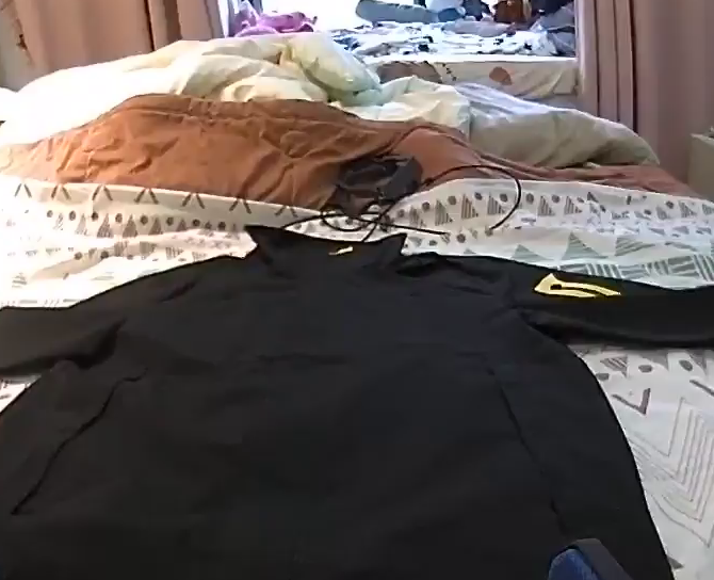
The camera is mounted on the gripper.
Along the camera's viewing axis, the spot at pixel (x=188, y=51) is 127 cm out.
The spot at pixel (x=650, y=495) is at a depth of 44 cm.
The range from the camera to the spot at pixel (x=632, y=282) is 81 cm.
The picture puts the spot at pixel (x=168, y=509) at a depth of 47 cm.
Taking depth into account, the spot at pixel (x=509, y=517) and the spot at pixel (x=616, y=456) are 11 cm apart.
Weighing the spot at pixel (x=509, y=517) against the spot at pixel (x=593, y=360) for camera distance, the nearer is the spot at pixel (x=509, y=517).
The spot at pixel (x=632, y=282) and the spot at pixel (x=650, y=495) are 42 cm apart.
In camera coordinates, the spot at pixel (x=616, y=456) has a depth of 47 cm.
